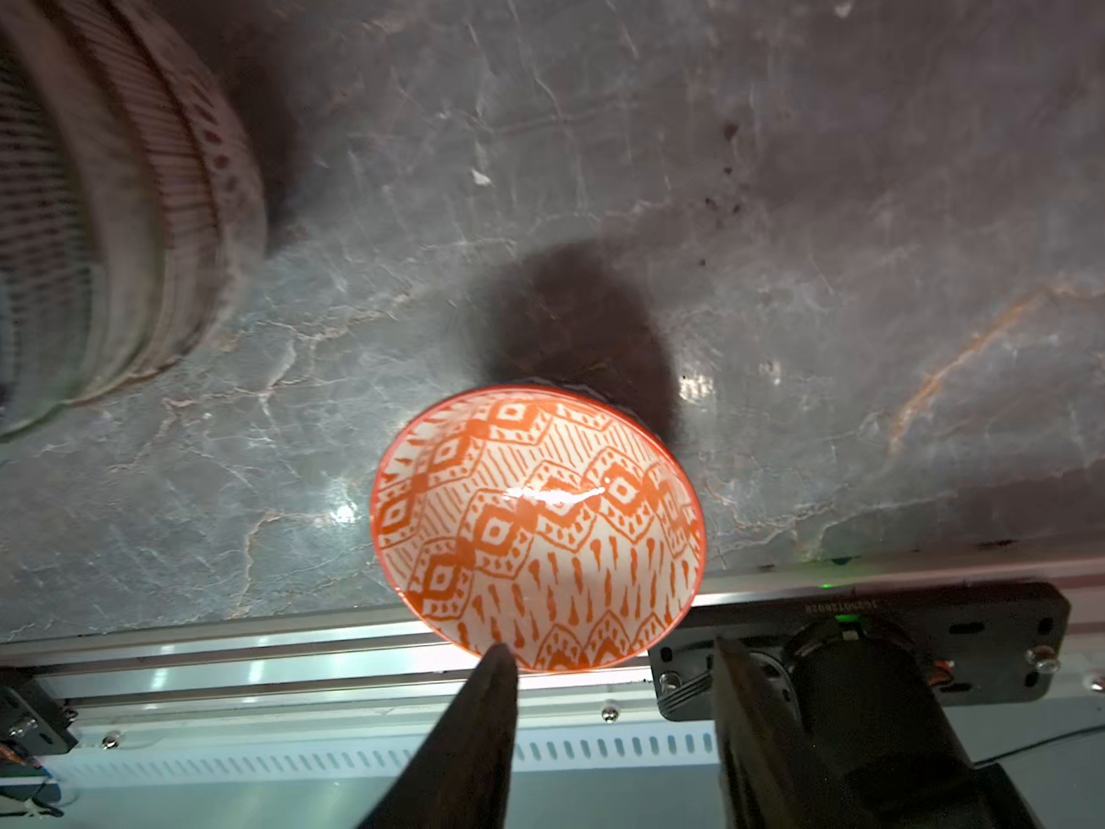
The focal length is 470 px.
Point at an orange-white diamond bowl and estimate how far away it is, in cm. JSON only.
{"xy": [539, 529], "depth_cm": 21.5}
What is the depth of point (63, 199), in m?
0.087
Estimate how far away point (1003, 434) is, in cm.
19.8
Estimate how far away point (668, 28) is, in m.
0.150
